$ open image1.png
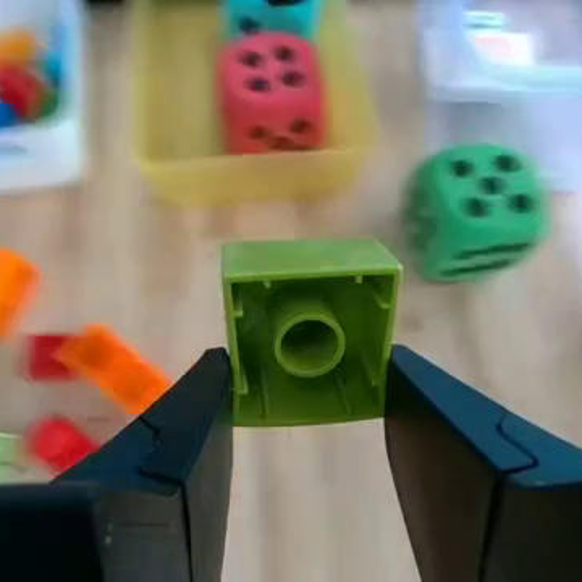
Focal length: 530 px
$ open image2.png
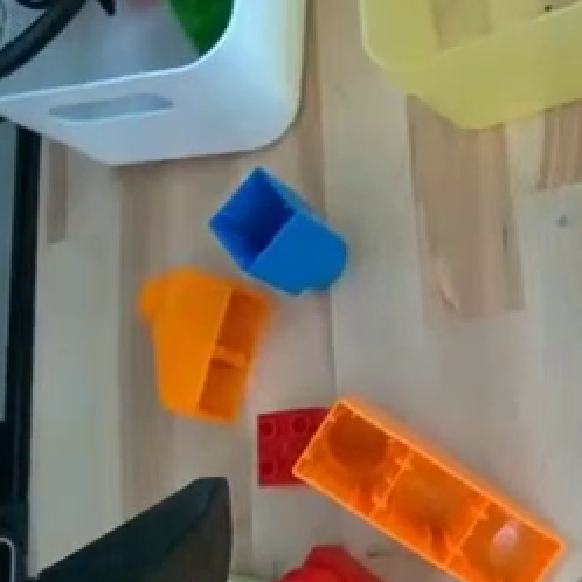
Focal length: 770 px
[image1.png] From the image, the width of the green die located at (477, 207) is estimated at 9.8cm.
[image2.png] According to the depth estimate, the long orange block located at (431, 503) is 27.6cm from the camera.
